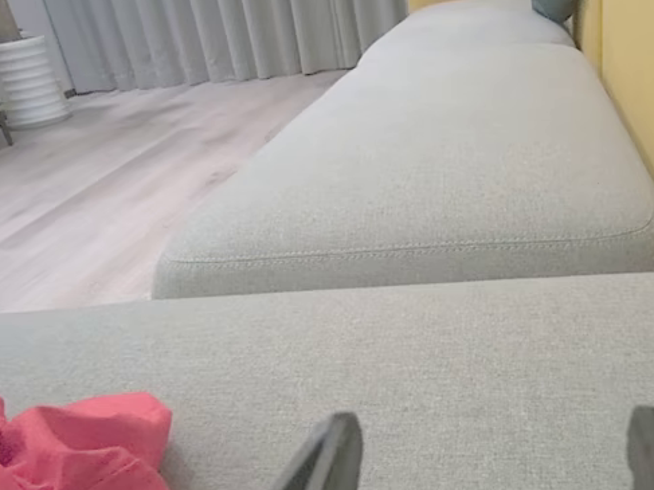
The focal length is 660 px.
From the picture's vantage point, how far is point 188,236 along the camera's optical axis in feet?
2.528

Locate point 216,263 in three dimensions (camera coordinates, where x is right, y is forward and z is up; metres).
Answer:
(-0.108, 0.724, -0.022)

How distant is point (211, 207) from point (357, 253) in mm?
216

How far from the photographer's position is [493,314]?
41.4cm

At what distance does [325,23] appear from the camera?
12.780 feet

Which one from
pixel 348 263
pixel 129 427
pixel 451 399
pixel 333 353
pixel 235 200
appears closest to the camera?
pixel 129 427

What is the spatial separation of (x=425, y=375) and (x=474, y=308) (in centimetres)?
9.2

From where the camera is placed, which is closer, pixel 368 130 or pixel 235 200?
pixel 235 200

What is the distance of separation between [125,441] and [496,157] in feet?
1.936

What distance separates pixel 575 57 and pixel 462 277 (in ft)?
3.054

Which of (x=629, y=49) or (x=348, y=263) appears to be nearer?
(x=348, y=263)

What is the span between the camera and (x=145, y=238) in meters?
1.887

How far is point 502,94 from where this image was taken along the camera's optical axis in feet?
3.501

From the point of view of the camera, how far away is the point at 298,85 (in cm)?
364.4

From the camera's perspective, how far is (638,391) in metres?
0.304

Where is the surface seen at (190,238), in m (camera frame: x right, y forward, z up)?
(-0.140, 0.768, 0.003)

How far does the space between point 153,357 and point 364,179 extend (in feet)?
1.276

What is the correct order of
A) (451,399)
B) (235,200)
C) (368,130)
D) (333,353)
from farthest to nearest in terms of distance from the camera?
(368,130) > (235,200) > (333,353) > (451,399)

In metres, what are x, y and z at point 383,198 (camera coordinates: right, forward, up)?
(0.061, 0.730, 0.049)

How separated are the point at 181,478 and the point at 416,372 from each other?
131 mm

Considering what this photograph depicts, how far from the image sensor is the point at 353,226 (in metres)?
0.701

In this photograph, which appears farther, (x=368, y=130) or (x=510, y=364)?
(x=368, y=130)

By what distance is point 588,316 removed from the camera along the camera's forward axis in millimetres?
390
